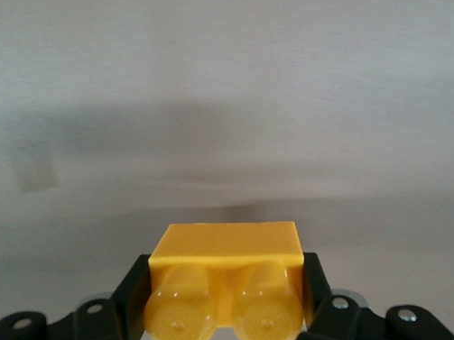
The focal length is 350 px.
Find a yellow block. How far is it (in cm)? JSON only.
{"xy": [221, 274], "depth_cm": 14.3}
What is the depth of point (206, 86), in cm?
20.9
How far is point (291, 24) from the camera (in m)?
0.206
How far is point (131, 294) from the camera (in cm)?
12.7
